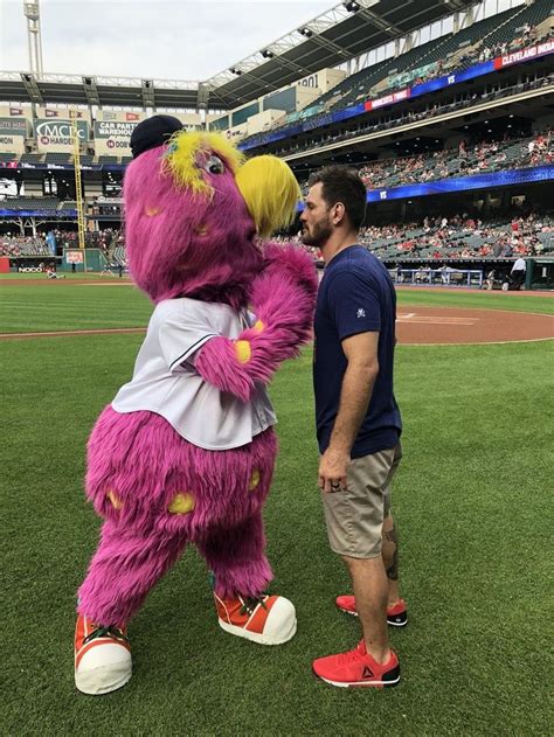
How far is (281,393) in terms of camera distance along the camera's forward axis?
21.4ft

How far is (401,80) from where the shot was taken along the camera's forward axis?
137 ft

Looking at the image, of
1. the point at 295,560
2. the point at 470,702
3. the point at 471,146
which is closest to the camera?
the point at 470,702

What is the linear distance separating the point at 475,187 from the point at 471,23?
1822cm

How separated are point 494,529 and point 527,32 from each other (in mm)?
39657

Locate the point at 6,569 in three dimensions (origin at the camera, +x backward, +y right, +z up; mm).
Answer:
(-2848, -1339, -995)

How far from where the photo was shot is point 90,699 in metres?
2.03

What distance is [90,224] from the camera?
209 ft

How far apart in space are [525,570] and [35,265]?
4872 centimetres

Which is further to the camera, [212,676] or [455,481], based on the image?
[455,481]

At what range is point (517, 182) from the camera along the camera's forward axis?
100ft

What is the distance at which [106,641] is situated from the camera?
7.00ft

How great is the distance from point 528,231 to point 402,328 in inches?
851

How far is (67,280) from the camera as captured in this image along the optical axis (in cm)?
3291

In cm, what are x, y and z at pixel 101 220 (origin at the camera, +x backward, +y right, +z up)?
(-6366, -1946, 1642)

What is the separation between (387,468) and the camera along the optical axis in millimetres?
2158

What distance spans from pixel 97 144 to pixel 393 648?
72.7m

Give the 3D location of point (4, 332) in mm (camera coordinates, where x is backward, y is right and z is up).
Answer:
(-11047, -5240, 696)

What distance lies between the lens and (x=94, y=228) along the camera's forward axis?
63719mm

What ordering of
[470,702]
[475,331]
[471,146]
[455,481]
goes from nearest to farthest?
[470,702], [455,481], [475,331], [471,146]

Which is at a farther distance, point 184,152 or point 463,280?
point 463,280

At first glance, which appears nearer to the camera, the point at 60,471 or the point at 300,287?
the point at 300,287

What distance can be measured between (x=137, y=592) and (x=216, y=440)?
0.66 meters
